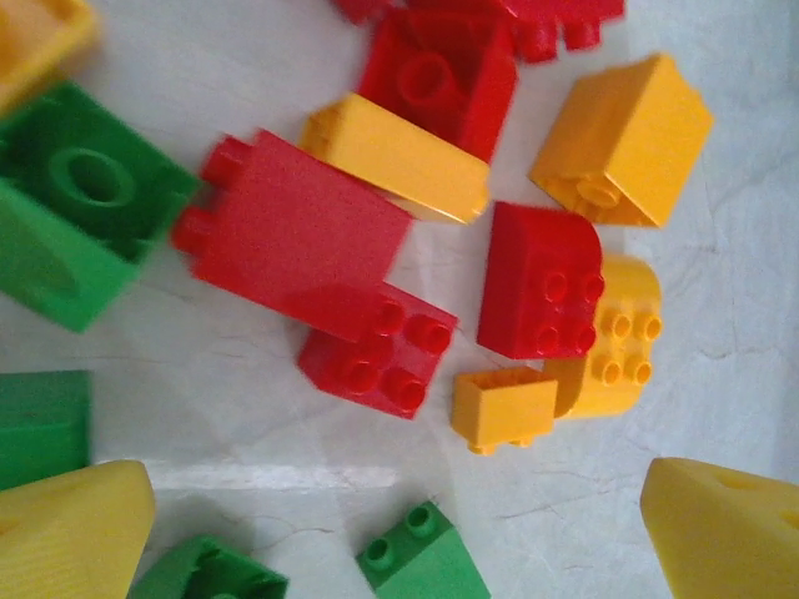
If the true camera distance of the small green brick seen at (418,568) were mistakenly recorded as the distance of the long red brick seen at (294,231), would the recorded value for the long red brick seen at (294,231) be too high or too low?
Too high.
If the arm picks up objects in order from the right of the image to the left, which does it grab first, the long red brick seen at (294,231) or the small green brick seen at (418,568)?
The small green brick.
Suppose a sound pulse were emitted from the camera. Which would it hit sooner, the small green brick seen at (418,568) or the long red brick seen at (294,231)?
The long red brick.
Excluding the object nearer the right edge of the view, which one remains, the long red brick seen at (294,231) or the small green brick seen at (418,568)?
The long red brick.
